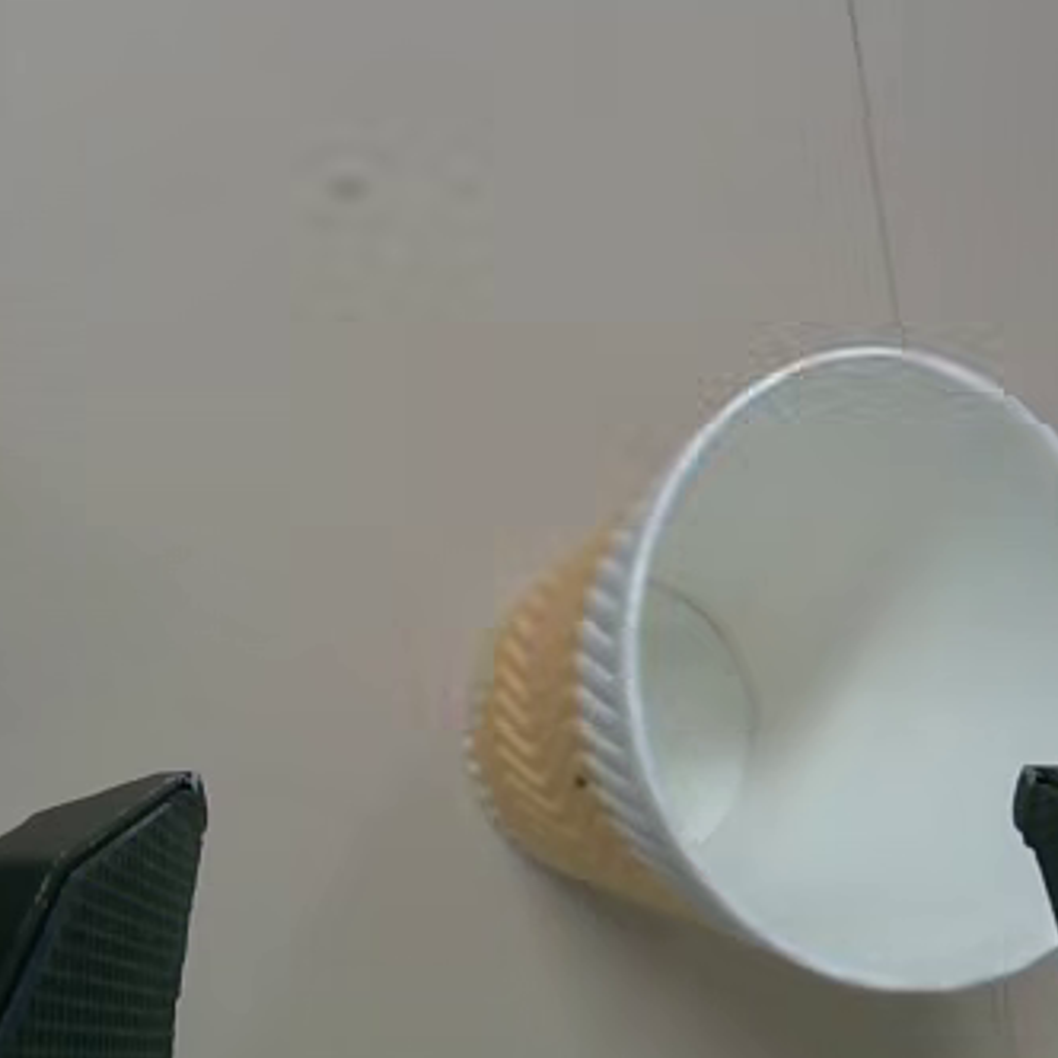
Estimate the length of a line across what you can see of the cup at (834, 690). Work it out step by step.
Physical size ≈ 7.9 cm
Edge pixels: (698, 918), (1010, 399)
Size in pixels = √((1010 − 698)² + (918 − 399)²) = 606 px
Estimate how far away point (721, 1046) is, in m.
0.238
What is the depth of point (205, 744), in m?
0.209
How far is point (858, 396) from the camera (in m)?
0.165
